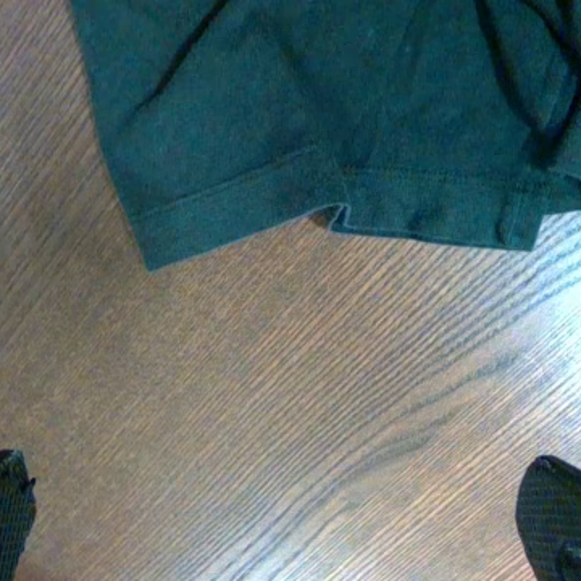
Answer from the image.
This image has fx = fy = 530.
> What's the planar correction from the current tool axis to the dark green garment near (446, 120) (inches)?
It's 2.5in right and 1.9in up in the gripper's frame.
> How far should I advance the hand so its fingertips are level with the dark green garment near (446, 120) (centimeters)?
Still 13.3cm.
